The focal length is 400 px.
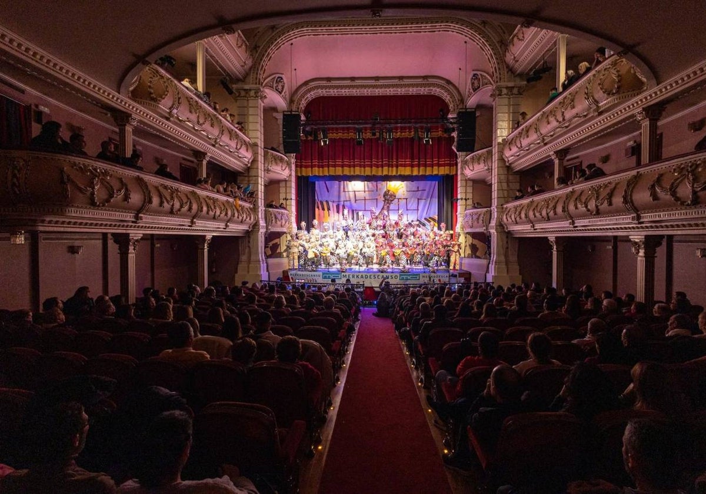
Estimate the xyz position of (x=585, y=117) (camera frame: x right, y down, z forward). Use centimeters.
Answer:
(573, -319, 993)

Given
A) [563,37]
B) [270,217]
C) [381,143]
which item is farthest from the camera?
[381,143]

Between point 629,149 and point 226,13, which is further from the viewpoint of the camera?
point 629,149

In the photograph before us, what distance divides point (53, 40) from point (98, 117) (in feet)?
12.6

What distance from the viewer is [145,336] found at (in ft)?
13.4

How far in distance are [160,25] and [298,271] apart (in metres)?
12.0

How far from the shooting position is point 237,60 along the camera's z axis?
50.1 ft

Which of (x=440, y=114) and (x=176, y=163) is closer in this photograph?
(x=176, y=163)

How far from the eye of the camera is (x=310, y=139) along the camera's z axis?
2025cm

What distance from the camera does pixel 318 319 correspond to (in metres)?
5.71

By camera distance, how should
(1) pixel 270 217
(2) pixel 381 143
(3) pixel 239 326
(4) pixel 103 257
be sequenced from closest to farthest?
1. (3) pixel 239 326
2. (4) pixel 103 257
3. (1) pixel 270 217
4. (2) pixel 381 143

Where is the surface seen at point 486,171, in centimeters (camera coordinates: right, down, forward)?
(570, -322, 1712)

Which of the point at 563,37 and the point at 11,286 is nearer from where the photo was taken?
the point at 11,286

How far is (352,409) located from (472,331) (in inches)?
64.8

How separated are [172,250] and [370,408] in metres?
11.3

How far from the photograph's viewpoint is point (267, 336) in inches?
163

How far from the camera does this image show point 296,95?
19.4 m

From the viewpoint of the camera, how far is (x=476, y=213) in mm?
17125

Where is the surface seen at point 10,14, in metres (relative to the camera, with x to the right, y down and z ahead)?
(-4.56, -3.10, 5.35)

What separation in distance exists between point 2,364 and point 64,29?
5.09 metres

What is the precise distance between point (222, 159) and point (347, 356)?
10.1 m

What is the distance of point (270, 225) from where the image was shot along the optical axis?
1700 cm

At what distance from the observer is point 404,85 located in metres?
19.6
